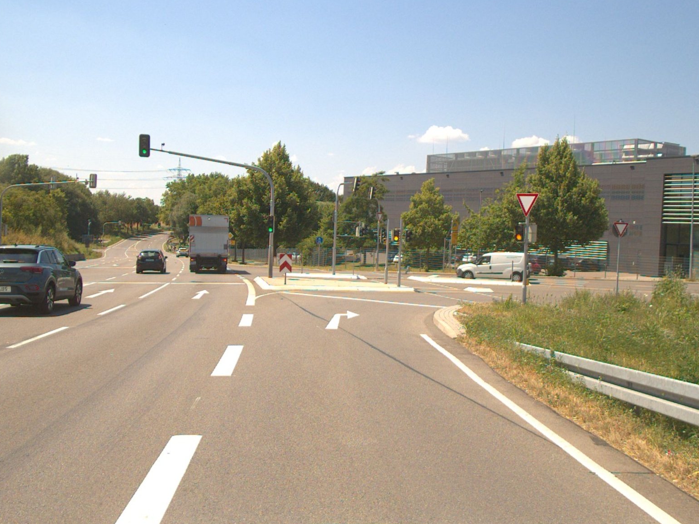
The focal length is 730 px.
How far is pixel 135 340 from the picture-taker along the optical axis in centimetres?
1231

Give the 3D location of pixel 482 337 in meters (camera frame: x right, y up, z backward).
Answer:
(2.26, -1.23, -12.49)

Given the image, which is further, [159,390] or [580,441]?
[159,390]

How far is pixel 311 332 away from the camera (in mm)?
14003

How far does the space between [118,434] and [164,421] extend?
0.44 m

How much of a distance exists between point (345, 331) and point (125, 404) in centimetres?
712

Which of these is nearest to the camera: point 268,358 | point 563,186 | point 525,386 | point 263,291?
point 525,386

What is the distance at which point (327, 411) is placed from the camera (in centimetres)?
705

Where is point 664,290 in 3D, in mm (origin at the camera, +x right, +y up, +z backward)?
(11229, -969, -26276)

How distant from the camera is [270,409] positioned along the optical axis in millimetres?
7112

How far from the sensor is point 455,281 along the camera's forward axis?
147 feet

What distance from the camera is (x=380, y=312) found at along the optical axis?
19.1m

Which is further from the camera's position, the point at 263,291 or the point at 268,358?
the point at 263,291

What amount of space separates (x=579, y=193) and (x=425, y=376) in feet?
157

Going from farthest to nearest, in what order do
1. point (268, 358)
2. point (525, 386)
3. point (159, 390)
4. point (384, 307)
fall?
1. point (384, 307)
2. point (268, 358)
3. point (525, 386)
4. point (159, 390)

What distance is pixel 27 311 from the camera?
15.8 metres

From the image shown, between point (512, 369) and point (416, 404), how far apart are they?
2623 mm

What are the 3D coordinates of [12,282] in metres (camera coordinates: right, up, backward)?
(-7.18, -0.42, -15.44)

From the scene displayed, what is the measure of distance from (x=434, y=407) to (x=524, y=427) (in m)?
1.04

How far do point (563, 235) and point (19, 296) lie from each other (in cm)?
4450

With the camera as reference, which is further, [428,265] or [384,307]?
[428,265]

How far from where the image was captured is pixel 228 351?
36.6ft

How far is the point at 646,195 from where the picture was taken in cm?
7617
